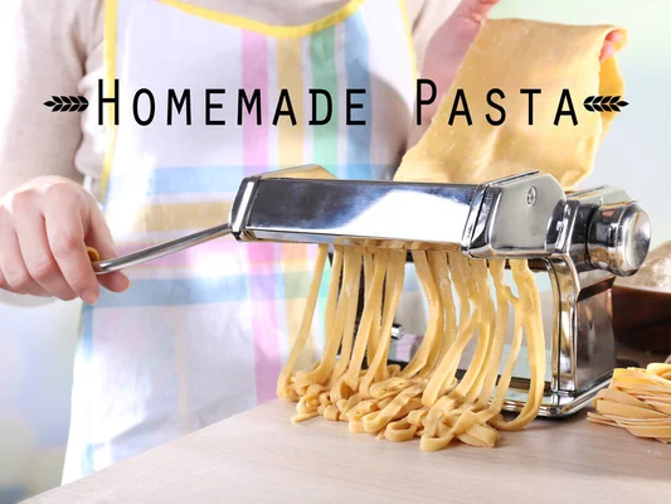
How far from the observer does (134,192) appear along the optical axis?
1018 mm

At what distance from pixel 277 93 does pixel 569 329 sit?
48 cm

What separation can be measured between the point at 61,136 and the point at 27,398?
0.92 meters

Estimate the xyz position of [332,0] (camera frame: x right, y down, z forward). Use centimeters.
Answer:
(0, -30, 106)

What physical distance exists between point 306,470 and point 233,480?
0.16 feet

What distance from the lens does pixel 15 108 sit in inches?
39.8

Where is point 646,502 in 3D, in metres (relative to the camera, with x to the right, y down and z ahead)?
(0.19, 0.15, 0.56)

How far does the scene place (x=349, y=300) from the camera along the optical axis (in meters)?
0.78

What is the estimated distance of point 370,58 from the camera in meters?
1.09

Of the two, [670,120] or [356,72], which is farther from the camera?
[670,120]

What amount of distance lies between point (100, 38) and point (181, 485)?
620 millimetres

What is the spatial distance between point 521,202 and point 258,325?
47 cm

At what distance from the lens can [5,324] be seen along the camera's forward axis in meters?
1.77

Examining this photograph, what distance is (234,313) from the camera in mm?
1031

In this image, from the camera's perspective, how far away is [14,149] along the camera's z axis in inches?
39.8

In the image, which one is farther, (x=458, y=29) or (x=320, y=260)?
(x=458, y=29)

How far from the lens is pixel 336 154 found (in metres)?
1.08

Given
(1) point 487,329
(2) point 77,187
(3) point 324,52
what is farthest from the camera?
(3) point 324,52

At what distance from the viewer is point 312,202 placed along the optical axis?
68cm

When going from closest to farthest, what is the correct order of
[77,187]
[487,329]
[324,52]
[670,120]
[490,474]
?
[490,474] → [487,329] → [77,187] → [324,52] → [670,120]

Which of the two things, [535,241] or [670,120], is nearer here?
[535,241]

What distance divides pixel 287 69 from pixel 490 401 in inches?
19.7

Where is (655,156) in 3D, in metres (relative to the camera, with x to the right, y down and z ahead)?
(0.62, -0.18, 1.75)
